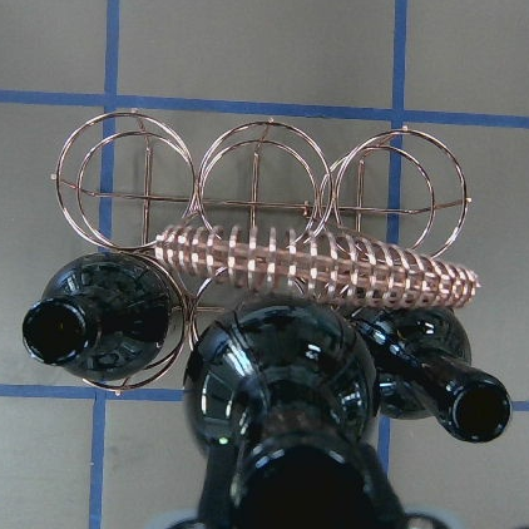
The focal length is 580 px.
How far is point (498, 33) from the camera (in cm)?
47.9
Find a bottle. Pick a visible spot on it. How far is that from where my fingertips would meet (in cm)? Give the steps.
Where the fingertips would meet: pixel (291, 482), depth ≈ 16.0 cm
Bottle: pixel (98, 324), depth ≈ 23.1 cm
Forward = object depth - fingertip depth = 23.1 - 16.0 = 7.1 cm
Right of the fingertips ≈ -7.2 cm
Down from the fingertips ≈ -3.6 cm
Straight-line distance = √(forward² + right² + down²) = √(7.1² + (-7.2)² + (-3.6)²) = 10.7 cm
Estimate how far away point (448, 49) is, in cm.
47.7
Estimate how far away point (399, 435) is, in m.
0.484
